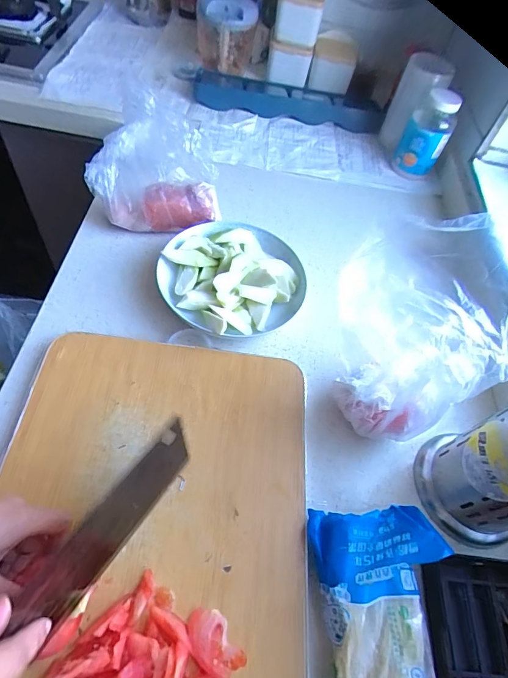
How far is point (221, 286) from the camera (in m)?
0.514
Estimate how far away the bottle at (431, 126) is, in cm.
74.6
